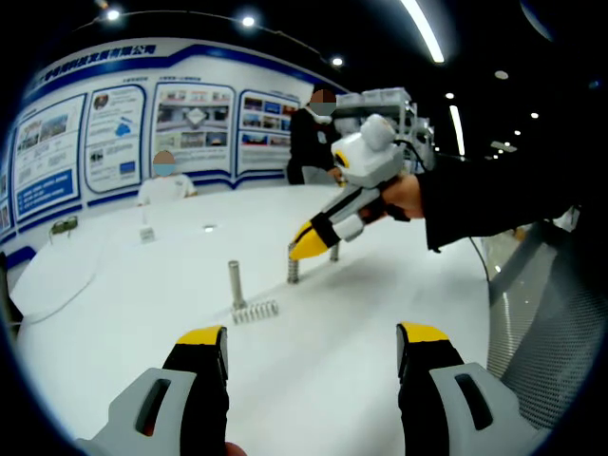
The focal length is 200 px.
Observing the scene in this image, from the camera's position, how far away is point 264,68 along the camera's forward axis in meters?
1.949

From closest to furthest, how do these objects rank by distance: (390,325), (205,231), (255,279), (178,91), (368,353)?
(368,353), (390,325), (255,279), (205,231), (178,91)

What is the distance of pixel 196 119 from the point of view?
1.659 m

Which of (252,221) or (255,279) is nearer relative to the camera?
(255,279)

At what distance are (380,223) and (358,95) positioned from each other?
237.4 centimetres

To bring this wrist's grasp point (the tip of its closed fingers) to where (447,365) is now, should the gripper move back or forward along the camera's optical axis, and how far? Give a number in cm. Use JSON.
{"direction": "back", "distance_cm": 6.0}

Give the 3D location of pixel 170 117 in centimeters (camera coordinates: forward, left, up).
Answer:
(144.5, 140.9, 118.7)

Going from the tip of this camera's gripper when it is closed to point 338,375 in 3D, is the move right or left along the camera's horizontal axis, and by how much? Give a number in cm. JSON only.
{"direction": "right", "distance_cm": 2.3}

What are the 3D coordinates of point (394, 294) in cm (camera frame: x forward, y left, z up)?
(25.4, -12.1, -8.6)

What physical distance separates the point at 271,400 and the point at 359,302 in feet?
0.533

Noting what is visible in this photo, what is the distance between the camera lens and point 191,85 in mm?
1444

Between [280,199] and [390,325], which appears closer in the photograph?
[390,325]

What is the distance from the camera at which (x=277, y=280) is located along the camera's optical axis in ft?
0.924

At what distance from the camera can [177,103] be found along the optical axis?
1430mm

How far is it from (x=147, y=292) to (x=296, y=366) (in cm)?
22.9

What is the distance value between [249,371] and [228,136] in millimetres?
2408

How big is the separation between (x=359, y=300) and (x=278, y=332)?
11.2 cm

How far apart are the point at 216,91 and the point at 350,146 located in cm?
236.5

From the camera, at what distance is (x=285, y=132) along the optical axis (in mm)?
2553

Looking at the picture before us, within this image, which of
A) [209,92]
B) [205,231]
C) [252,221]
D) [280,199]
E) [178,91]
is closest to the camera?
[205,231]

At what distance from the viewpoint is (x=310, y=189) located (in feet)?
3.999

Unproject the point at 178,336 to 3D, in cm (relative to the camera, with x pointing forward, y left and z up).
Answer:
(15.7, 13.6, -10.8)

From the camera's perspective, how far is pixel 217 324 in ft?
0.614

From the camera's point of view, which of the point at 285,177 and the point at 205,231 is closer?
the point at 205,231

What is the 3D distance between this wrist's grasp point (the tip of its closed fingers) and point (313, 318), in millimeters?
102

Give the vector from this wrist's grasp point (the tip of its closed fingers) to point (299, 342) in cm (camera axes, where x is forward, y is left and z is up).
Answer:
(6.1, 1.2, -4.9)

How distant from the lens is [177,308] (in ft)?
0.648
